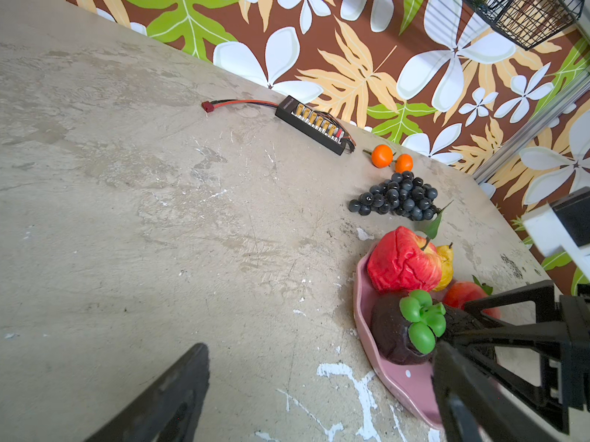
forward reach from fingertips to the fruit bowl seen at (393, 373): 8.3 centimeters.
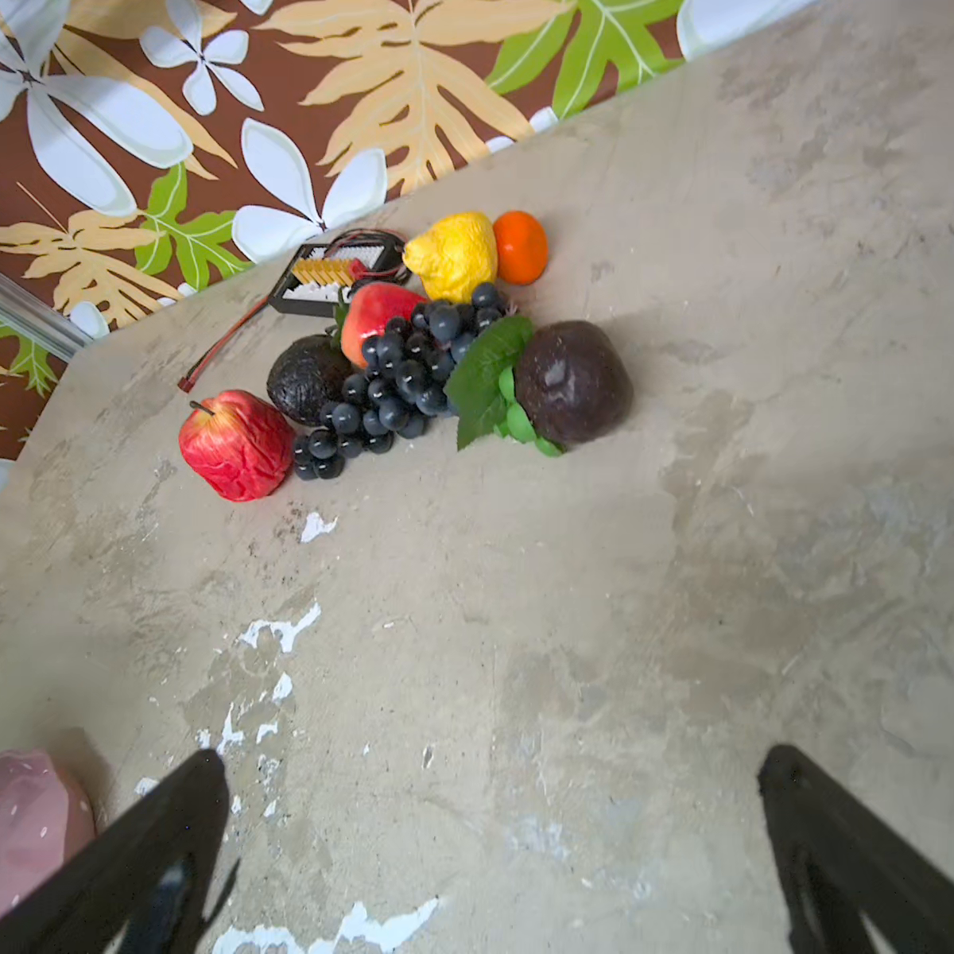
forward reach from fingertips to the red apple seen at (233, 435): 26.7 centimeters.
